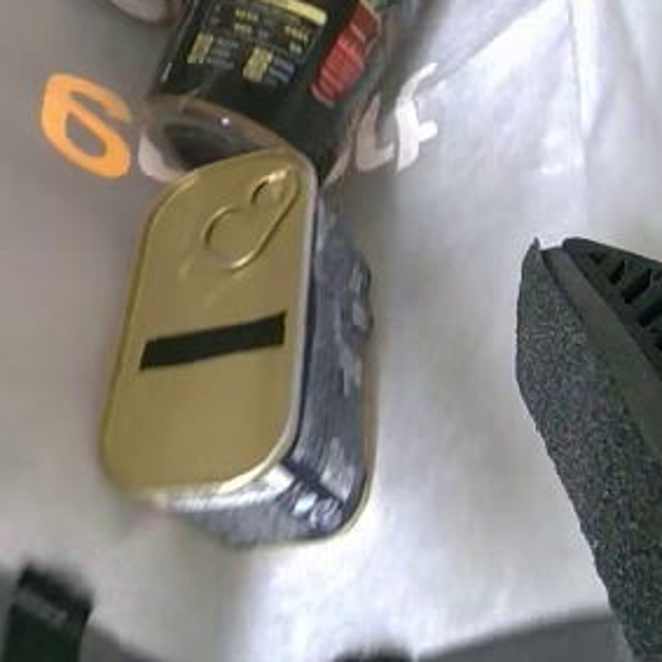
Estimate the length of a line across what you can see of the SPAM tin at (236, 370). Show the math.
Physical size ≈ 11.1 cm
Opposite edges: (236, 157), (236, 546)
Size in pixels = 546 - 157 = 389 px
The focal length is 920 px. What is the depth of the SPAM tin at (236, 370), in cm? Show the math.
Distance = focal length · physical size / size in pixels = 920 · 11.1 / 389 = 26.3 cm
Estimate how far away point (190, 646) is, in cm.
24.7
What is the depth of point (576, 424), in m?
0.096
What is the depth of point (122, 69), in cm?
33.1
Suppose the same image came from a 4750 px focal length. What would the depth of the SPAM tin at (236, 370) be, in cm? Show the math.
Distance = focal length · physical size / size in pixels = 4750 · 11.1 / 389 = 135.5 cm
